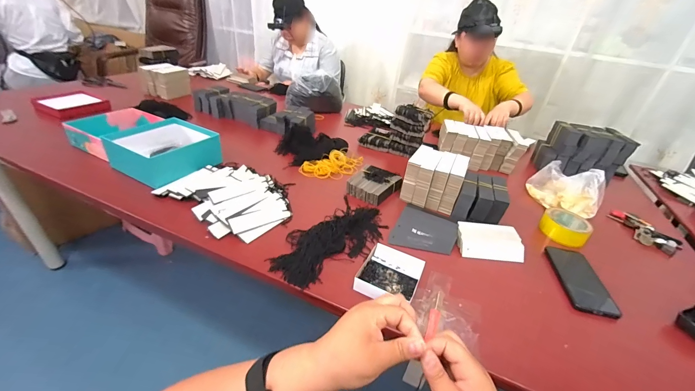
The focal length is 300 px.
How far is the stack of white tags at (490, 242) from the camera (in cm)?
64.1
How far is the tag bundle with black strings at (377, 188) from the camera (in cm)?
79.9
